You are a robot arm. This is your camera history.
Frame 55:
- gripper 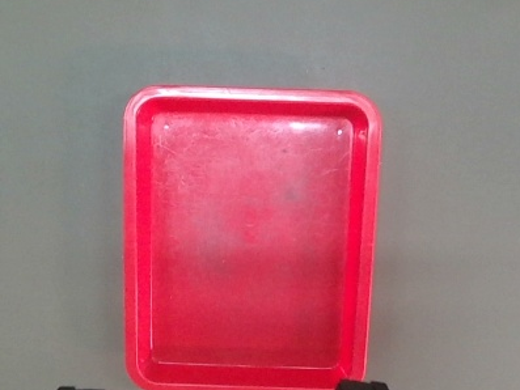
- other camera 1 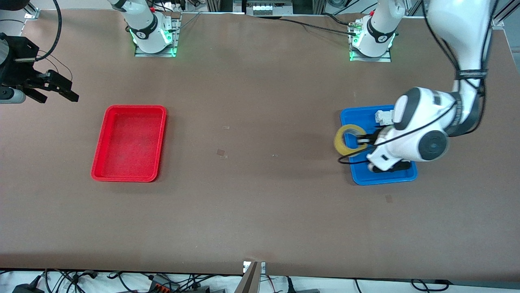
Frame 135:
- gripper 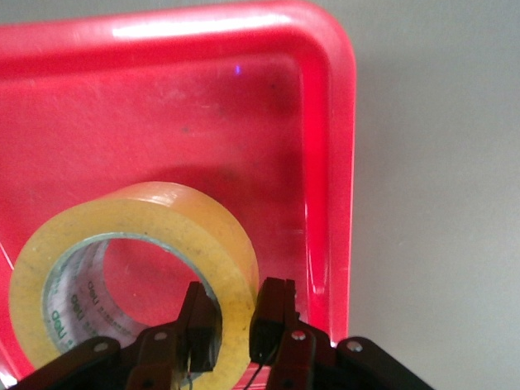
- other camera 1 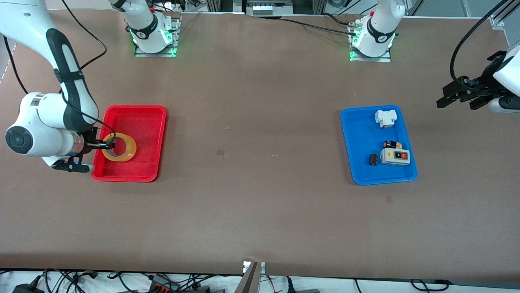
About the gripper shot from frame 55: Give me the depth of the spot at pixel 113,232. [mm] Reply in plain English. 563 millimetres, roughly.
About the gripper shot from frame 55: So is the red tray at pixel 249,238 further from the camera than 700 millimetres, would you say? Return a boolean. false
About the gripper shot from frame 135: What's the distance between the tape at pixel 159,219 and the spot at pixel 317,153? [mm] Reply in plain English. Best guess: 110 millimetres.
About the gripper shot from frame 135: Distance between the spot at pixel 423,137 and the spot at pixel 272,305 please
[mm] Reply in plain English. Around 151 millimetres.
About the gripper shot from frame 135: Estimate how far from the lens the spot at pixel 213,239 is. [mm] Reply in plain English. Around 130 millimetres.
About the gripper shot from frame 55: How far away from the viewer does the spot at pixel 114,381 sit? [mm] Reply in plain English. Somewhere near 576 millimetres.
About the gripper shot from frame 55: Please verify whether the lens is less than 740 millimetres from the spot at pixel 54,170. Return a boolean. true
